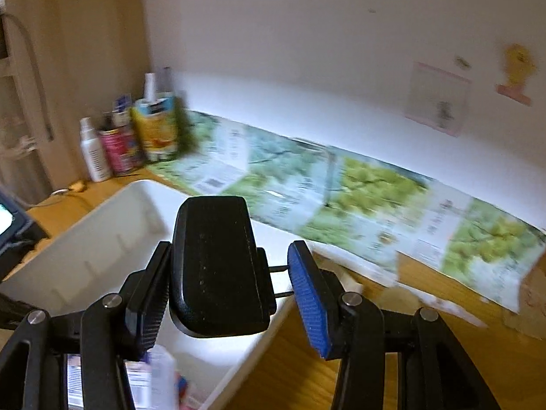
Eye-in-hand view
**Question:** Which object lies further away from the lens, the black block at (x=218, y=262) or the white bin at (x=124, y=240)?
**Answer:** the white bin

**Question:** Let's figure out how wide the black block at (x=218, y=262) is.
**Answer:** 37 millimetres

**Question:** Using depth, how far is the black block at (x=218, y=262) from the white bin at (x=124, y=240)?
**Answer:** 285 millimetres

